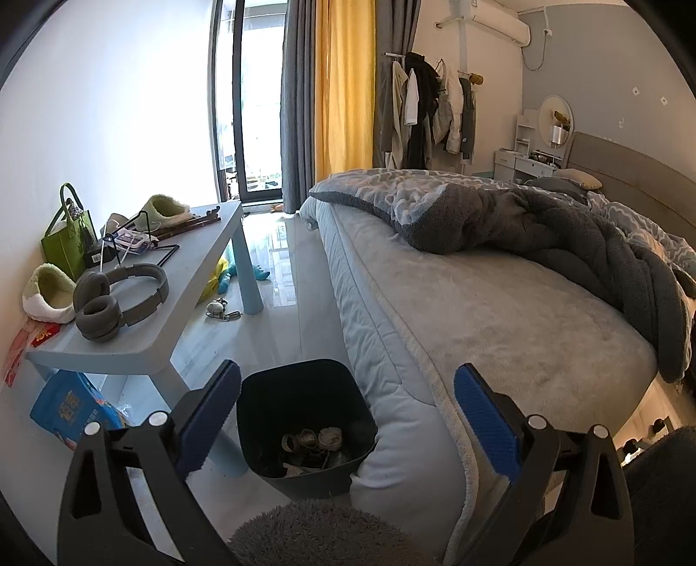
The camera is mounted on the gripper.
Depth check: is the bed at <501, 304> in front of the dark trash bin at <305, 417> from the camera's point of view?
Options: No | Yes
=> Yes
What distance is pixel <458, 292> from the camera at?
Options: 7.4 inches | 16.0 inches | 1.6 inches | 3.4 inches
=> 16.0 inches
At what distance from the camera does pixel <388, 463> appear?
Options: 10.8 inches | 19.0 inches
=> 10.8 inches
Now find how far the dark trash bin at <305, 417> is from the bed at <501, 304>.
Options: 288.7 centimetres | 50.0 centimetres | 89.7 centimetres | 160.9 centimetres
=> 50.0 centimetres
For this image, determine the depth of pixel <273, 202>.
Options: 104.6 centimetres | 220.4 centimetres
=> 220.4 centimetres
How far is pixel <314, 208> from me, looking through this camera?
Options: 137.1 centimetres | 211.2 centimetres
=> 137.1 centimetres
